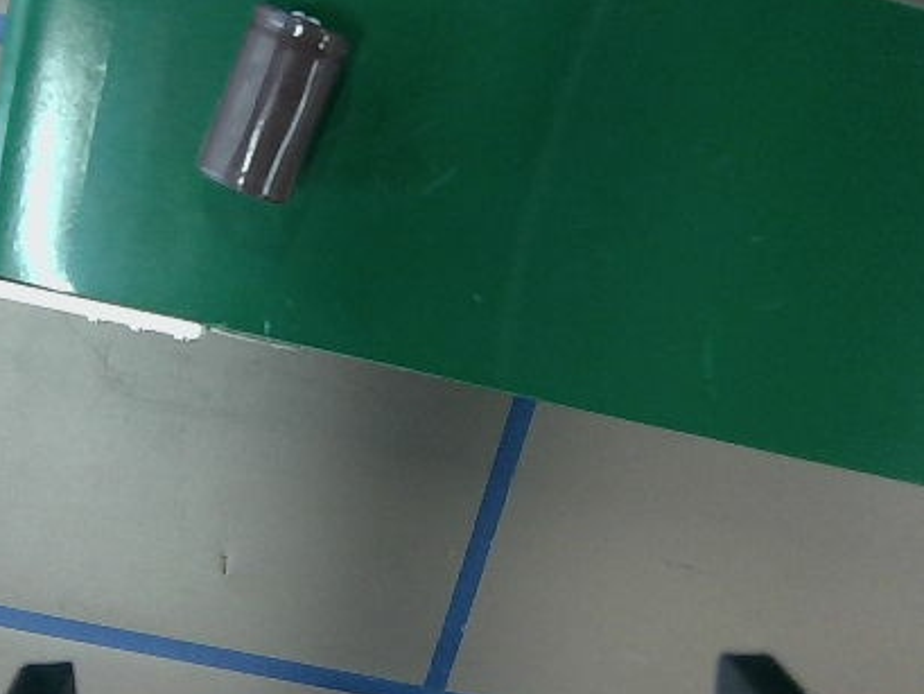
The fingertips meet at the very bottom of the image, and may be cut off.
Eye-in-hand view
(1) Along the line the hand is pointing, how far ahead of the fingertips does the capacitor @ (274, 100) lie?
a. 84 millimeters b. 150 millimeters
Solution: b
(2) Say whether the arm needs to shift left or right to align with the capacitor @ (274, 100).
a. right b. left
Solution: b
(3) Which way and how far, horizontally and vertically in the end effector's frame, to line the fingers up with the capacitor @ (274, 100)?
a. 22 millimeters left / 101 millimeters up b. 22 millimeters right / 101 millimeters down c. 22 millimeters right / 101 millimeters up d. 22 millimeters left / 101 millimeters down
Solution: a
